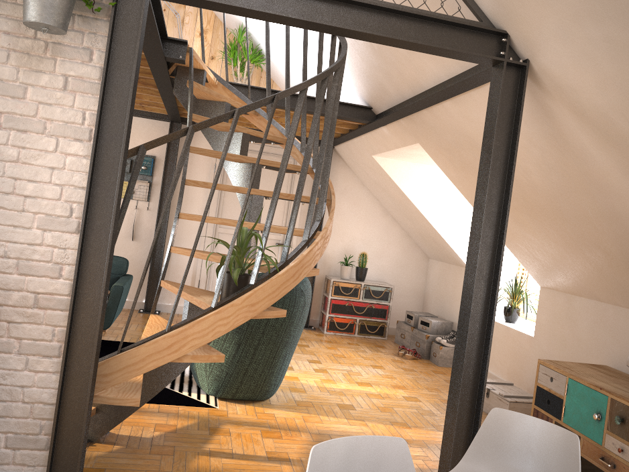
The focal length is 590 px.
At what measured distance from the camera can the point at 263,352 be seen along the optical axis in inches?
171

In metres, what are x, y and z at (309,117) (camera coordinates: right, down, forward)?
(-0.05, -1.20, 5.97)

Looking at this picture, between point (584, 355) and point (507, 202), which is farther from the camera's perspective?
point (584, 355)

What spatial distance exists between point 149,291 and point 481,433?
231 inches

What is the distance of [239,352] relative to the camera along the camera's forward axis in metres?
4.32

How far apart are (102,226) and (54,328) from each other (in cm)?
52

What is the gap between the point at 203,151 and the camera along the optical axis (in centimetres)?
408

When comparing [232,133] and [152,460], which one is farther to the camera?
[152,460]

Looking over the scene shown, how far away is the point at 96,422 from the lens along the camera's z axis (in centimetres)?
341

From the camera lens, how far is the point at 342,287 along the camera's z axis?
7.49 metres

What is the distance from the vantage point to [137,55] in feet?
8.71

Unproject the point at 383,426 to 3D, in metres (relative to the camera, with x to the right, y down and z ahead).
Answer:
(0.50, 1.37, 4.34)

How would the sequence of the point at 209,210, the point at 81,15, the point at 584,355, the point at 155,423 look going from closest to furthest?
the point at 81,15 < the point at 155,423 < the point at 584,355 < the point at 209,210

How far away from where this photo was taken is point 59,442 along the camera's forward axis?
274 cm

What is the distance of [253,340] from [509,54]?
256cm

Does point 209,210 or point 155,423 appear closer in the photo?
point 155,423

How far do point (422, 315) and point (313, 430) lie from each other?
11.3 ft

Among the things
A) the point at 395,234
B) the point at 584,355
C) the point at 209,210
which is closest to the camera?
the point at 584,355

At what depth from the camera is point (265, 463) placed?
3.45 meters

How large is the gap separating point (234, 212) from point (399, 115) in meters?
3.29

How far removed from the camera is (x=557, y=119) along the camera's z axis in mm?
3205

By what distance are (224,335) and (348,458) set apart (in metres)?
2.82

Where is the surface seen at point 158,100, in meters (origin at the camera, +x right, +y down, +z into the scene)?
(-1.60, -1.39, 6.06)
